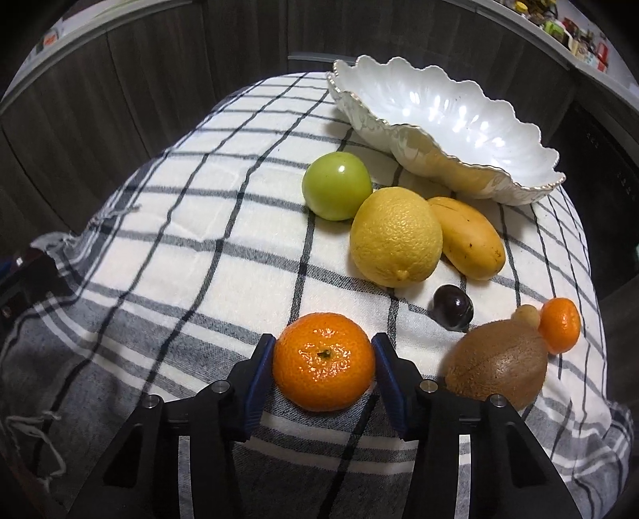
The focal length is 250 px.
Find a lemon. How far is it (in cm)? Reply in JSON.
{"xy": [396, 236], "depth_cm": 11.6}
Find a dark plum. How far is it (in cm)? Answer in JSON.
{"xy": [453, 308], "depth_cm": 12.7}
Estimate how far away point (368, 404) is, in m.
0.119
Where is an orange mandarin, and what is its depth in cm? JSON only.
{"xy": [324, 361], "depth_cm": 9.4}
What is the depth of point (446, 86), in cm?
26.0
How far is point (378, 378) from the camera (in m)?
0.101
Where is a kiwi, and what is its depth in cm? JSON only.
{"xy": [497, 363], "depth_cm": 8.9}
